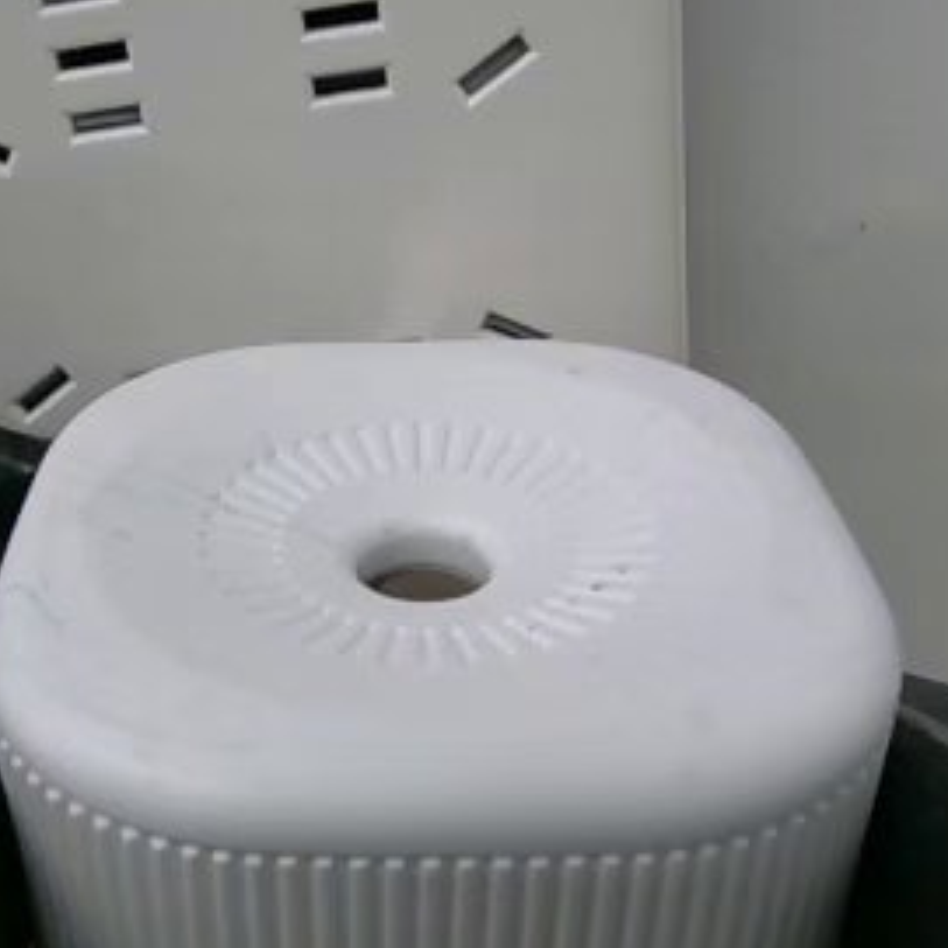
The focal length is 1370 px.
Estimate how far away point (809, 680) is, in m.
0.08
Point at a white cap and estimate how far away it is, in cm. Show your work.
Position in the image: (435, 900)
Endpoints: (15, 804), (872, 784)
Size in pixels = sqrt((872 - 15)^2 + (804 - 784)^2) = 857 px
Actual size: about 4.9 cm
Distance from the camera = focal length * actual size / size in pixels = 1370 * 4.9 / 857 = 7.8 cm
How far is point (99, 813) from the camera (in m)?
0.07
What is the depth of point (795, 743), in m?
0.07
